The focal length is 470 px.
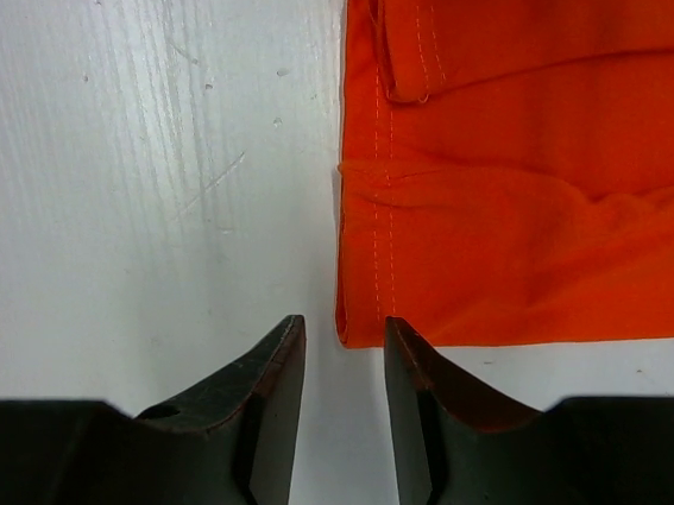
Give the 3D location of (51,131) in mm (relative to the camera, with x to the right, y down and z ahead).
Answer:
(-100, -42, 164)

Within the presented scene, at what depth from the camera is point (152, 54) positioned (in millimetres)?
163

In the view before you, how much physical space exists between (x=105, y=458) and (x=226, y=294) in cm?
14.8

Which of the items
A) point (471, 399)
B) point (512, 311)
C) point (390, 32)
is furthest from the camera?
point (512, 311)

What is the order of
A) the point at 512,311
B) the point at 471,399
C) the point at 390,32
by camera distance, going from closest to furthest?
1. the point at 471,399
2. the point at 390,32
3. the point at 512,311

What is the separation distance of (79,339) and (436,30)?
173mm

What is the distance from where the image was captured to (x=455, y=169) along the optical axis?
17.0 cm

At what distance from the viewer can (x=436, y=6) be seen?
0.162 meters

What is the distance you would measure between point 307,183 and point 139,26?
7.8cm

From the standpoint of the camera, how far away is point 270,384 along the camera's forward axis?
0.293ft

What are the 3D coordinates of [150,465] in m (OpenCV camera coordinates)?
(-0.016, 0.019, 0.040)

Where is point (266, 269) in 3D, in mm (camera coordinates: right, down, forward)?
(-27, 6, 178)

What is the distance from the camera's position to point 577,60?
16.9cm

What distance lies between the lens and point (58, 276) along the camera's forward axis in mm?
173

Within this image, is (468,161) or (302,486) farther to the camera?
(302,486)

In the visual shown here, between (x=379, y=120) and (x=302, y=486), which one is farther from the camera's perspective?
(x=302, y=486)

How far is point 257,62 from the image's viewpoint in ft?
0.544

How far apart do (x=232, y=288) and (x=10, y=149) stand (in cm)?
9.1

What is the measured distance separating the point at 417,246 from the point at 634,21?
0.365ft

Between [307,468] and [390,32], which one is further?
[307,468]

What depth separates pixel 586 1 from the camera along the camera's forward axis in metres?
0.164

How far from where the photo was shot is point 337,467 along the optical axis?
0.639 feet
